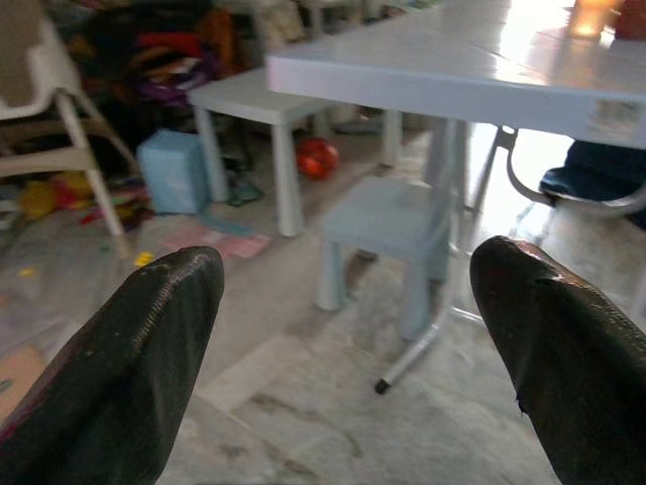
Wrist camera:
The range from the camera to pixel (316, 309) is 120.8 centimeters.
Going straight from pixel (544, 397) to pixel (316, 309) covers 114.9 centimeters.
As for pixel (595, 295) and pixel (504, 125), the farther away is pixel (504, 125).
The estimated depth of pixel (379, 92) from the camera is 46.8 centimeters.
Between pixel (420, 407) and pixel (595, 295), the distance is 96.8 centimeters.
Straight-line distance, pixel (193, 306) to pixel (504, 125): 40.7 centimeters.
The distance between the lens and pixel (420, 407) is 94.6 centimeters.
